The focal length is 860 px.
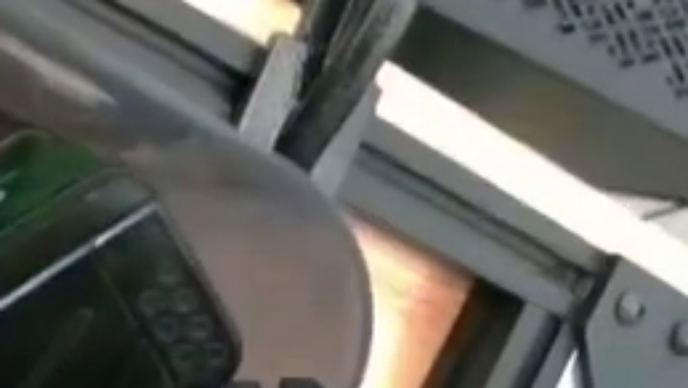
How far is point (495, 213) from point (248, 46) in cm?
7.0

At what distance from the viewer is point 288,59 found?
0.166 metres

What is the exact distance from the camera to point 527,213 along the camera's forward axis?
8.16 inches

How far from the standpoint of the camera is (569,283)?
8.50 inches

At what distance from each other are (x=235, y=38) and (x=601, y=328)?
0.367ft

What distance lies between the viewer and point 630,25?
1.958 ft

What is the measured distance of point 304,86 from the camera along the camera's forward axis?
0.551 feet

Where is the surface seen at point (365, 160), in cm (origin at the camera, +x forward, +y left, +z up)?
(18.9, -0.4, 0.7)

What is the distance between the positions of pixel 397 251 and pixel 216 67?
68 millimetres

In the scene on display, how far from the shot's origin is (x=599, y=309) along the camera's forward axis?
214 millimetres

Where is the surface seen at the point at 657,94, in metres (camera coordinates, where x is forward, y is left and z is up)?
(0.616, -0.199, 0.063)

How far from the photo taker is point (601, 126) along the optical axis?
2.090ft

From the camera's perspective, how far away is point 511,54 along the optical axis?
0.560m

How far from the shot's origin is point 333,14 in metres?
0.169

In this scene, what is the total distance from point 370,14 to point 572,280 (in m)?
0.090

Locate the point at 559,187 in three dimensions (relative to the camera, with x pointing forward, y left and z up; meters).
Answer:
(0.216, -0.049, 0.001)
